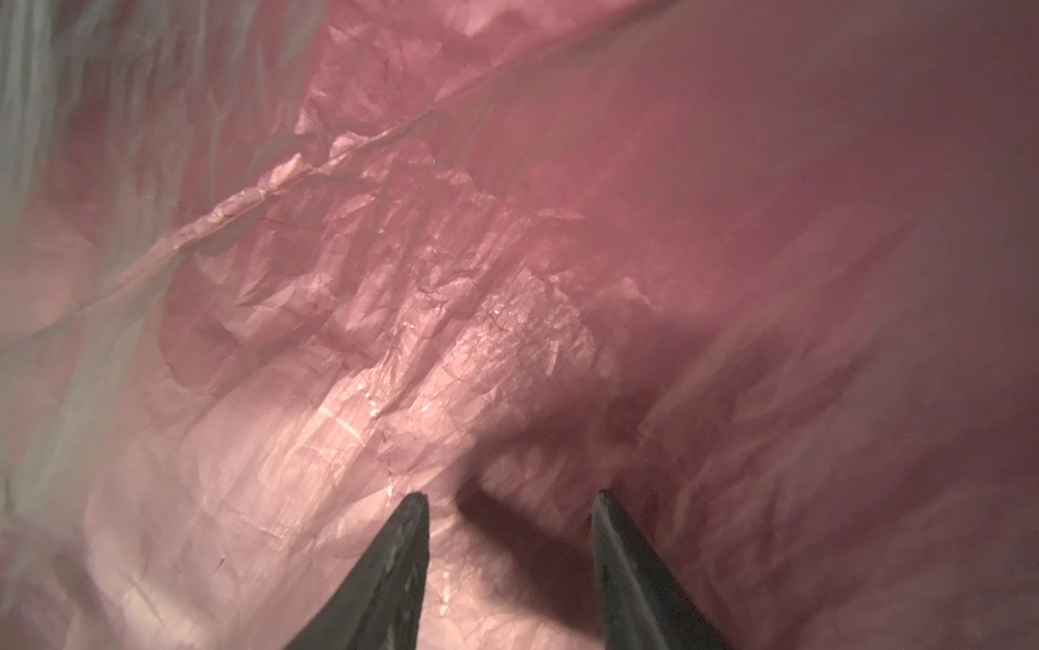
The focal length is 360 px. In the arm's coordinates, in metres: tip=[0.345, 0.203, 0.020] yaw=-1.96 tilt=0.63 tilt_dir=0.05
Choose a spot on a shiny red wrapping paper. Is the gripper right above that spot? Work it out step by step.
Shiny red wrapping paper: at (503, 255)
Where the gripper would land: (513, 508)
Offset right in the picture ≈ -0.004 m
Offset up in the picture ≈ 0.067 m
Picture right, in the arm's axes = (cos(yaw), sin(yaw)) = (cos(-1.96), sin(-1.96)) = (-0.379, -0.925)
Picture up, in the arm's axes = (-sin(yaw), cos(yaw)) = (0.925, -0.379)
Move = offset right * picture right + offset up * picture up = -0.004 * (-0.379, -0.925) + 0.067 * (0.925, -0.379) = (0.063, -0.022) m
Goal = tip + move = (0.345, 0.203) + (0.063, -0.022) = (0.408, 0.181) m
Length of the move = sqrt(0.063^2 + (-0.022)^2) = 0.067 m
Lined up (within 0.02 m)? 0.067 >= 0.02, so no
